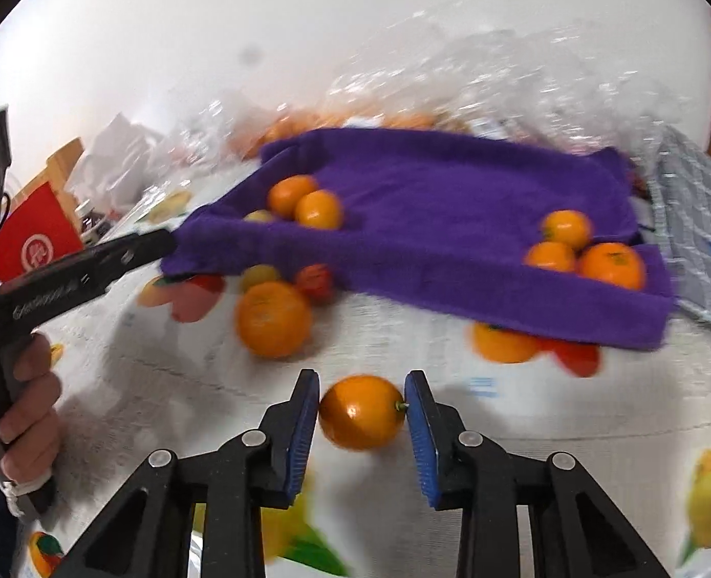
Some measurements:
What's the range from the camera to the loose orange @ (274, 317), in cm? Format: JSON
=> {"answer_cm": 15.0}
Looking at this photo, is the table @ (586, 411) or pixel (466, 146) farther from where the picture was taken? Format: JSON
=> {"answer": "pixel (466, 146)"}
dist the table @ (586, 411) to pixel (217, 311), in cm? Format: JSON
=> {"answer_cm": 22.6}
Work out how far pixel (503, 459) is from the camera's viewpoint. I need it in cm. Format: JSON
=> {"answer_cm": 6.4}
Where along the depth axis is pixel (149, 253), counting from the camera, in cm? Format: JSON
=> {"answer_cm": 15.1}
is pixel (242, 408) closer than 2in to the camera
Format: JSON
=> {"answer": false}
